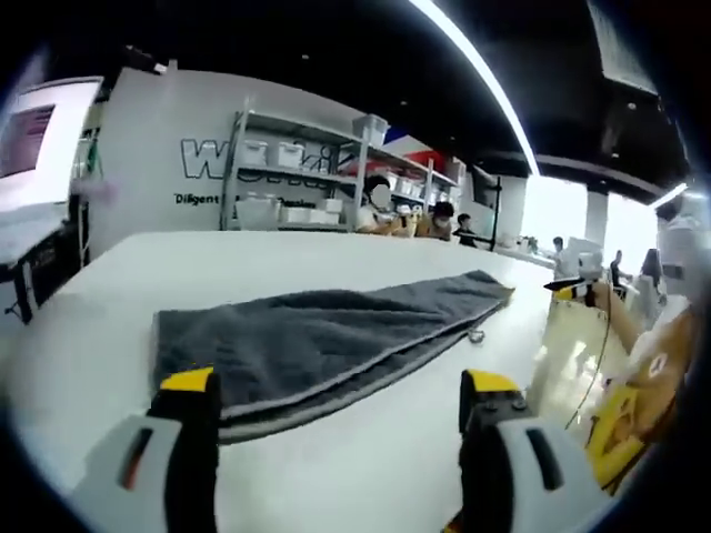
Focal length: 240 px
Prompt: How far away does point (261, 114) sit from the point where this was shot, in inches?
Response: 72 inches

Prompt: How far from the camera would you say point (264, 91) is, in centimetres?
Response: 221 centimetres

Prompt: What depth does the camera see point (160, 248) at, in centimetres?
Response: 56 centimetres

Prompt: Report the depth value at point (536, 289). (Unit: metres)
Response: 0.60 metres

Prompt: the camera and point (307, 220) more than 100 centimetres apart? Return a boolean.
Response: true

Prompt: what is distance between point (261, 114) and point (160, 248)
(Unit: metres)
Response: 1.94 metres

